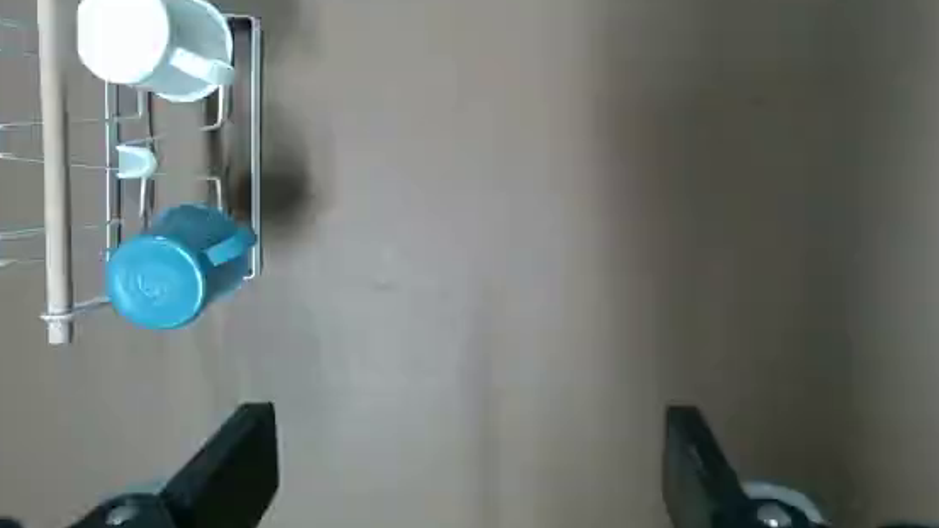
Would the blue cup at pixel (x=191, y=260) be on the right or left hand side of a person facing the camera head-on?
right
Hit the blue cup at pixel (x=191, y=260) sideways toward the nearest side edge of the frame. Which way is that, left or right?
left
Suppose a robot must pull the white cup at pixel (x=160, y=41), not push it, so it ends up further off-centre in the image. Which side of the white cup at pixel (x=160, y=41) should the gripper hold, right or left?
left
